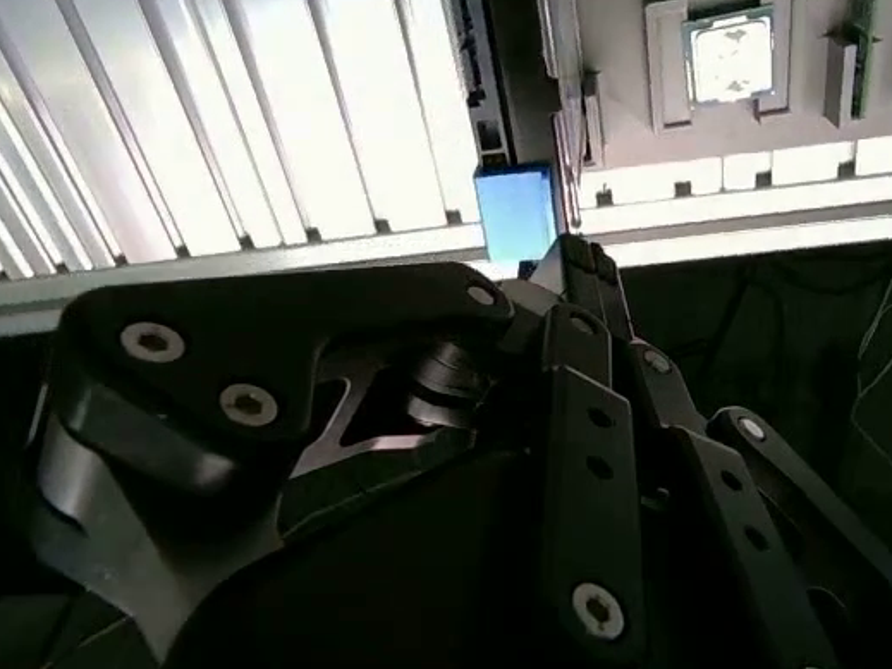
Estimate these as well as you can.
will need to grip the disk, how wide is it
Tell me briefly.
Maybe 2.1 cm.
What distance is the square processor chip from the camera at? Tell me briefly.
The square processor chip sits about 28.8 cm away.
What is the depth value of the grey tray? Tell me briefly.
Approximately 31.8 cm.
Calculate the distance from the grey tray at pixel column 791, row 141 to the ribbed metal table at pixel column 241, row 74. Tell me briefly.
About 26.4 cm.
